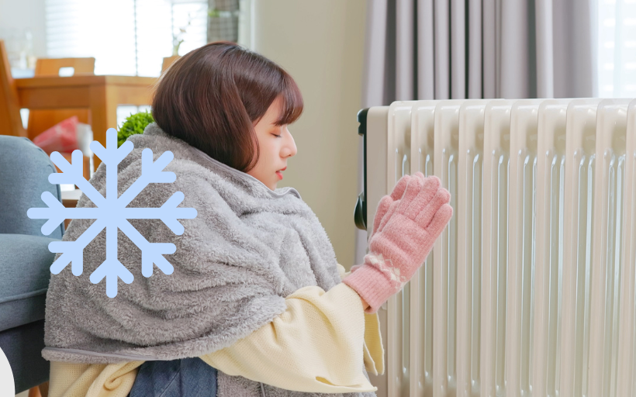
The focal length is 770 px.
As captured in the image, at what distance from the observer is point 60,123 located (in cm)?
270

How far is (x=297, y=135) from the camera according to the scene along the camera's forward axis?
262cm

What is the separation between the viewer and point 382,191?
4.79ft

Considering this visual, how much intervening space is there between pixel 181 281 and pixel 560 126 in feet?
2.28

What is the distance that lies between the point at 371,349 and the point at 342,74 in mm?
1436

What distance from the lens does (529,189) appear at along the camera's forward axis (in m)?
1.34

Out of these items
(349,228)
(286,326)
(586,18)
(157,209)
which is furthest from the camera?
(349,228)

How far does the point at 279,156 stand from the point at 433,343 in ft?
1.67

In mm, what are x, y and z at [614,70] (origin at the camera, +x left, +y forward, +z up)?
(-820, 2181, 354)

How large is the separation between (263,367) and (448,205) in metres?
0.34

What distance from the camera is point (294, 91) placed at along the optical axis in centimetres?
112

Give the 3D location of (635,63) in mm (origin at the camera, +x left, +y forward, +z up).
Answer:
(-873, 2171, 369)

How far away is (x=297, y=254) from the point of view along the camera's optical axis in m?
1.11

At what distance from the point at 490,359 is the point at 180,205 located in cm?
67

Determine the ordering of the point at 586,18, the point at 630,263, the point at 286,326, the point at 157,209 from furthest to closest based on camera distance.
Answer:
the point at 586,18 > the point at 630,263 > the point at 286,326 > the point at 157,209

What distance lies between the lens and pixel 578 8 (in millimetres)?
2125

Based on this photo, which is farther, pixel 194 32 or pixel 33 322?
pixel 194 32

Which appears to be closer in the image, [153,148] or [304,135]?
[153,148]

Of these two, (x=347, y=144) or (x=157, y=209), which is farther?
(x=347, y=144)

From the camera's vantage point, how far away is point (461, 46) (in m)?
2.25

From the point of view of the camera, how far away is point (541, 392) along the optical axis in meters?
1.30

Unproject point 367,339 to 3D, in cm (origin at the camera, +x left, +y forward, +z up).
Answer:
(-8, 128, -23)

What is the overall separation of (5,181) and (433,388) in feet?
2.99
